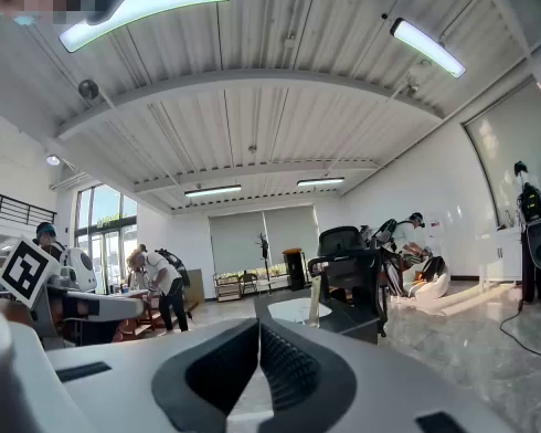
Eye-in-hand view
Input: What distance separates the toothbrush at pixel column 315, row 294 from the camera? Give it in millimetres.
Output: 568 mm
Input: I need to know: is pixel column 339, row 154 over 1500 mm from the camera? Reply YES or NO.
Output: YES
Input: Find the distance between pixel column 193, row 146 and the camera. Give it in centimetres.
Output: 245.2 cm
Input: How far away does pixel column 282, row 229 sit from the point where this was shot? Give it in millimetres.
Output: 4709 mm
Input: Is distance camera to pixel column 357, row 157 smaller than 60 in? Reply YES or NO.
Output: NO
